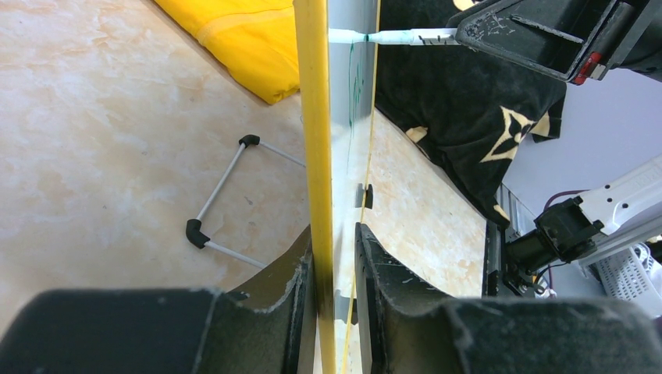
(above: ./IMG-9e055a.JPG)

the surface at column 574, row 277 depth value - 77.2 cm
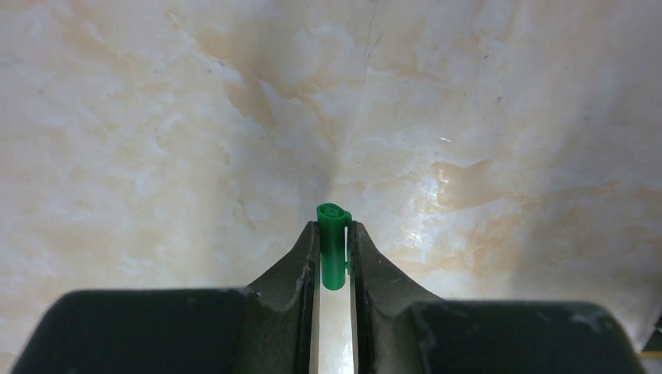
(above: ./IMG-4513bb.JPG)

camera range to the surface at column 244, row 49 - 14.7 cm
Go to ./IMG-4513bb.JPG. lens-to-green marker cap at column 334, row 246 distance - 14.2 cm
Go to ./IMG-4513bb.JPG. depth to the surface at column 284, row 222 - 18.2 cm
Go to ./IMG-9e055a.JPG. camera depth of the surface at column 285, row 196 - 36.4 cm
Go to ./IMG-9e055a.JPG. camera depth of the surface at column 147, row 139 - 30.1 cm
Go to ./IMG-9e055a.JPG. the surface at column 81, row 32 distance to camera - 32.8 cm
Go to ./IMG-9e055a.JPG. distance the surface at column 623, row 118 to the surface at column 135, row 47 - 91.9 cm
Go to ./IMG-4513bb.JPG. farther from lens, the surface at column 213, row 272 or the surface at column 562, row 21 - the surface at column 213, row 272
